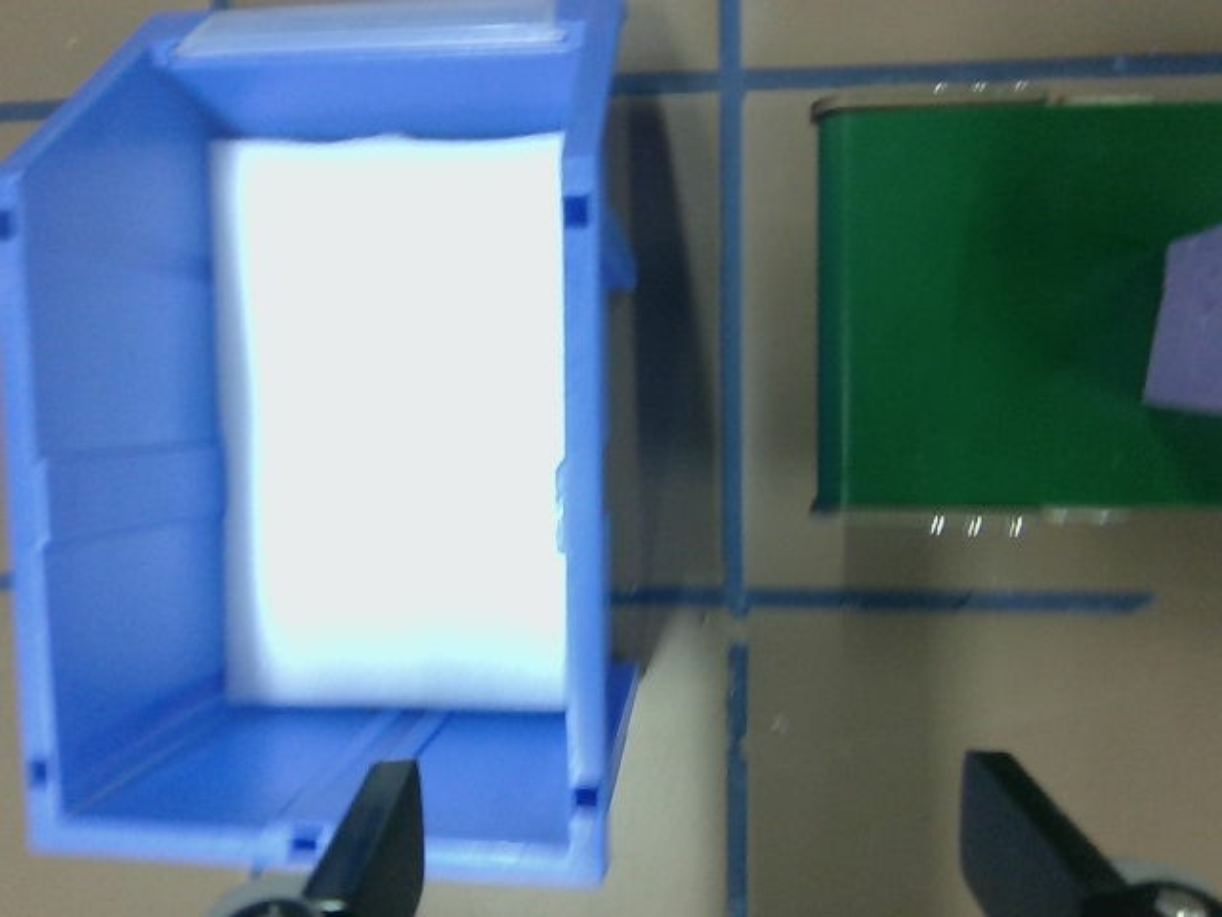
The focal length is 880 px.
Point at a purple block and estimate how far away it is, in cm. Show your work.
Pixel: (1186, 358)
Endpoints: (1182, 239), (1182, 409)
Apparent size = 409 - 239 = 170 px
True size ≈ 5.9 cm
Depth = focal length * true size / apparent size = 880 * 5.9 / 170 = 30.5 cm
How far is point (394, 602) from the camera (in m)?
0.388
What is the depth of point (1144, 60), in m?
0.370
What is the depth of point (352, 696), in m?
0.393
